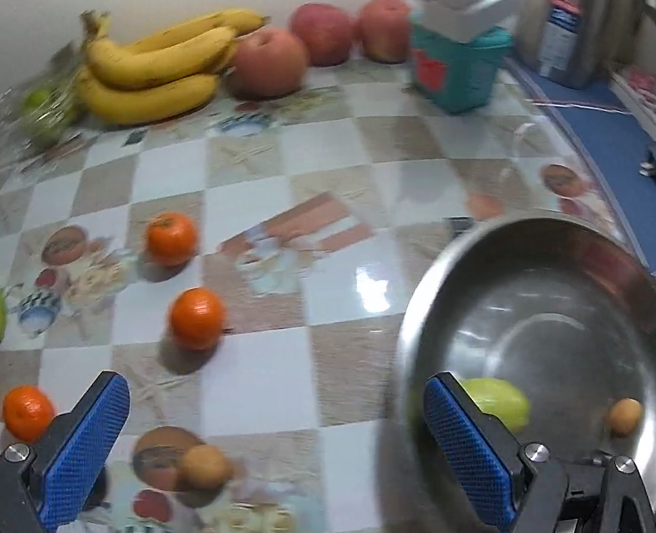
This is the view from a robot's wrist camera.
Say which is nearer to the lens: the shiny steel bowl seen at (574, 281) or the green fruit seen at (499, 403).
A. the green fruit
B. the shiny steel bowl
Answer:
A.
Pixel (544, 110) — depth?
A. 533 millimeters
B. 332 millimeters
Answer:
B.
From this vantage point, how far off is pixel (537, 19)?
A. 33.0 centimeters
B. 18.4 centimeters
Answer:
A.
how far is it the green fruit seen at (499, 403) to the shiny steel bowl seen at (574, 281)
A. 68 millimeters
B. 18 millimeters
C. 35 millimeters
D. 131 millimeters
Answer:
D.
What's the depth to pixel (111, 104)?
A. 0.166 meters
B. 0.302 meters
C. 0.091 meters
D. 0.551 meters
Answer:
B.
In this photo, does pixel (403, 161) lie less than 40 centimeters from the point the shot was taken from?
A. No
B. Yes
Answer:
B.
